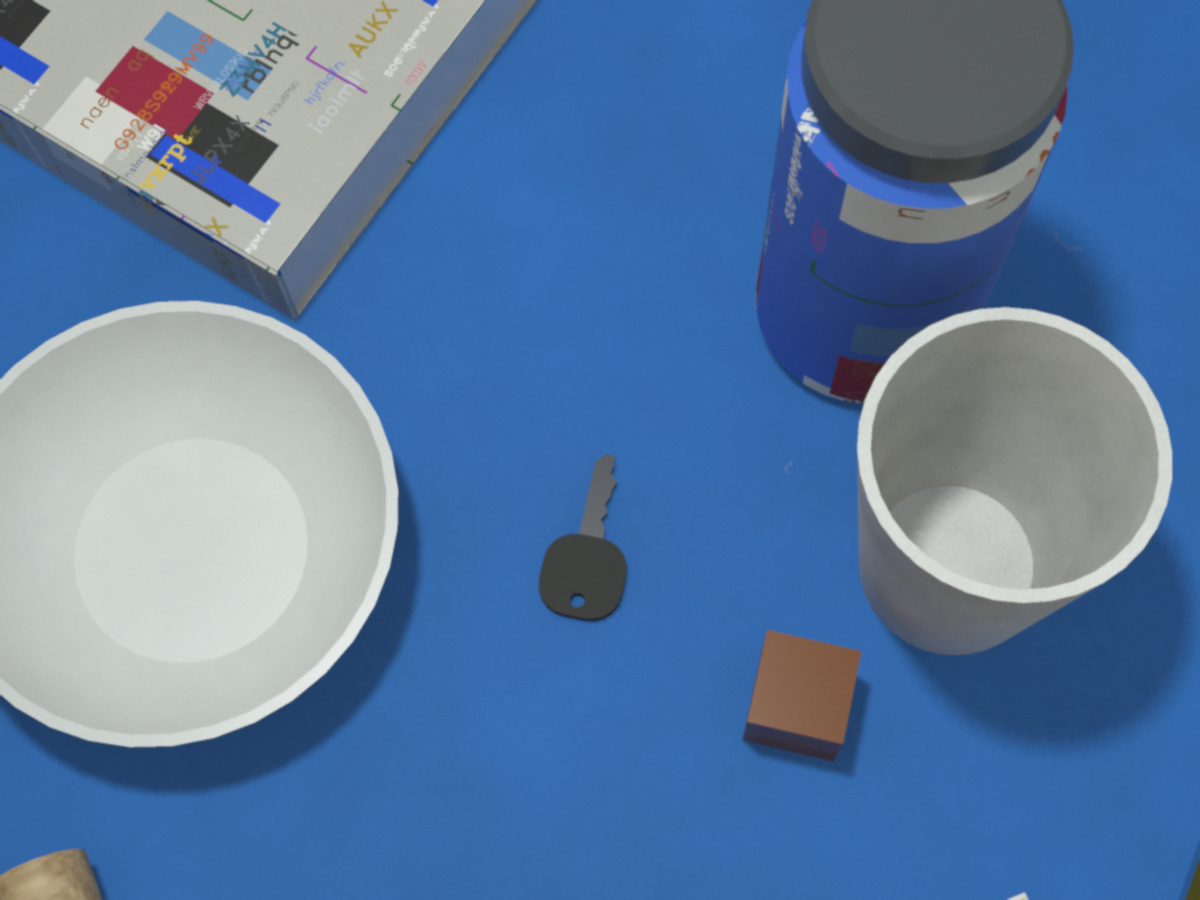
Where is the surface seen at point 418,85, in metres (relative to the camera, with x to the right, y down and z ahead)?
(-0.051, -0.102, 0.533)

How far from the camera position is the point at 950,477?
515 mm

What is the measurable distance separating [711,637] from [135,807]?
159 mm

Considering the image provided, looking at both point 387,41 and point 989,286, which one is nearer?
point 989,286

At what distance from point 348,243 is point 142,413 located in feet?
0.255

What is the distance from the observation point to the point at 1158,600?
0.512 meters

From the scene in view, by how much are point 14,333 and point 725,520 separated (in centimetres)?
21.1

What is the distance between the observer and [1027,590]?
41.7cm

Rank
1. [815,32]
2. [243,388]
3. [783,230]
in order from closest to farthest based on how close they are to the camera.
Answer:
[815,32], [783,230], [243,388]

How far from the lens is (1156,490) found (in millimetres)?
425

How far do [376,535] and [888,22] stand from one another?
187 mm

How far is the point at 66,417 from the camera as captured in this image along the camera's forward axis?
0.518 metres

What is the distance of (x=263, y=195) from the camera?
0.522 meters

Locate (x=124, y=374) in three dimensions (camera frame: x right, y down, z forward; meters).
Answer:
(-0.130, -0.021, 0.520)

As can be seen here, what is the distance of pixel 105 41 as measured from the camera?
53.9 centimetres

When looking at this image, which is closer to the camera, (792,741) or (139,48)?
(792,741)

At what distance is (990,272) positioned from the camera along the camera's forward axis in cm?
46.6
